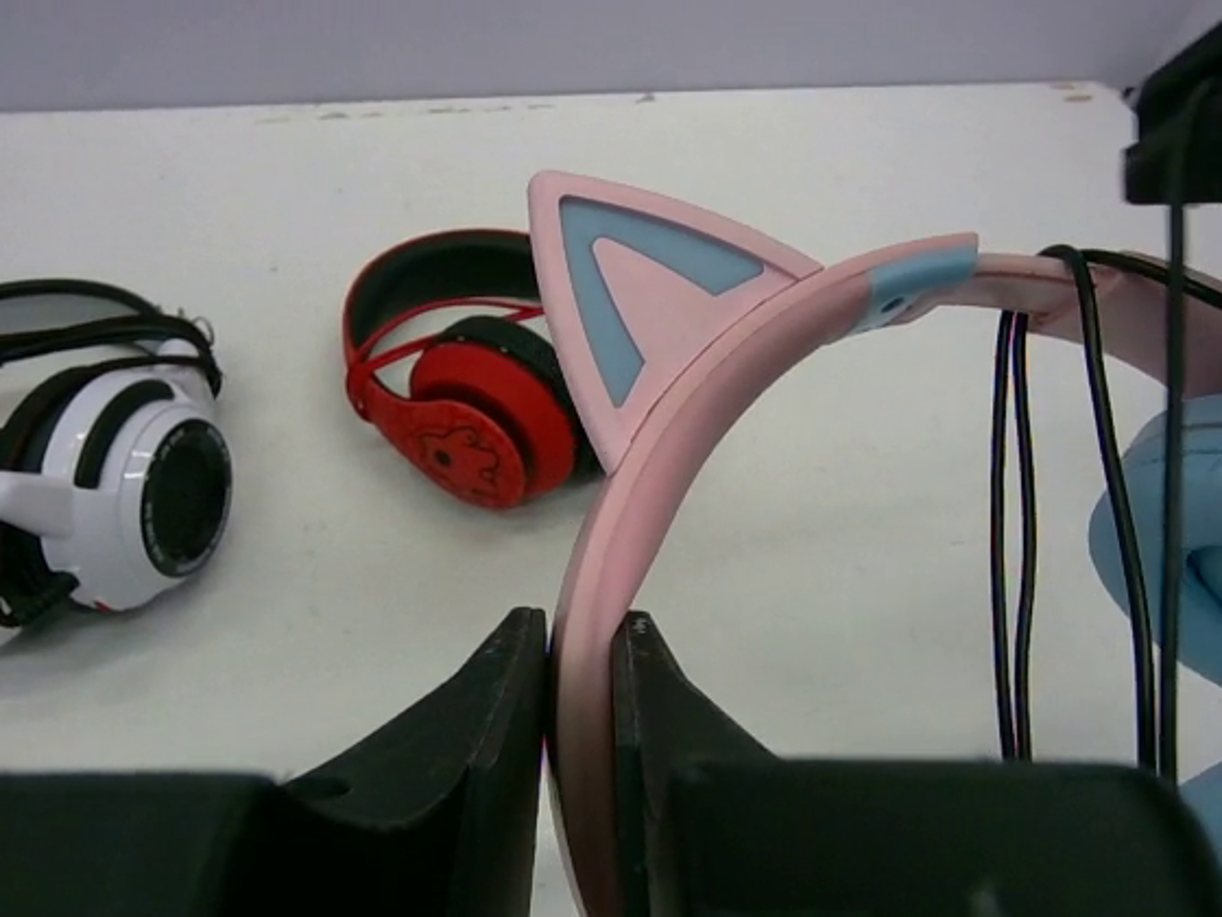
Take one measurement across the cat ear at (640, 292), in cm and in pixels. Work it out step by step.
True size ~ 4.0 cm
Opposite edges: (532, 180), (699, 353)
Size in pixels = sqrt((699 - 532)**2 + (353 - 180)**2) = 240 px
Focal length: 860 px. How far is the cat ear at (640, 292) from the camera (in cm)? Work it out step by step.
Distance from the camera = focal length * true size / size in pixels = 860 * 4.0 / 240 = 14.3 cm
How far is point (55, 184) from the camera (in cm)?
50.4
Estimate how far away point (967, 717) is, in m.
0.40
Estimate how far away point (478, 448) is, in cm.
37.0
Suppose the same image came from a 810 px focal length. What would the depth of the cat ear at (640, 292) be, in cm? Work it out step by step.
Distance from the camera = focal length * true size / size in pixels = 810 * 4.0 / 240 = 13.5 cm
